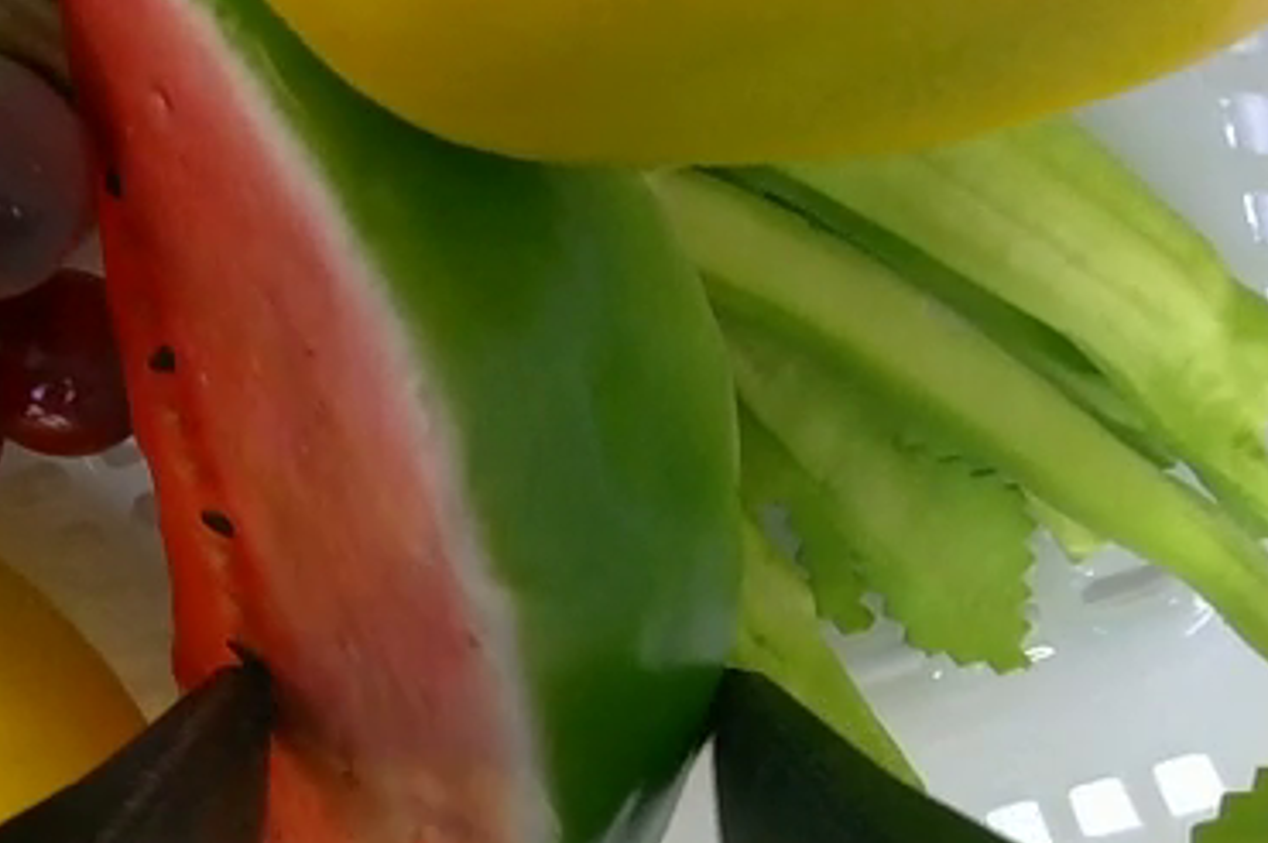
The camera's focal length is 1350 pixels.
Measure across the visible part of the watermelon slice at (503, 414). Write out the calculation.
Physical size ~ 6.0 cm
Opposite edges: (157, 474), (728, 376)
Size in the image = sqrt((728 - 157)**2 + (474 - 376)**2) = 579 px
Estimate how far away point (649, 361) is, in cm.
11.3
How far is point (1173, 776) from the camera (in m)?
0.159
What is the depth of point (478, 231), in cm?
10.2
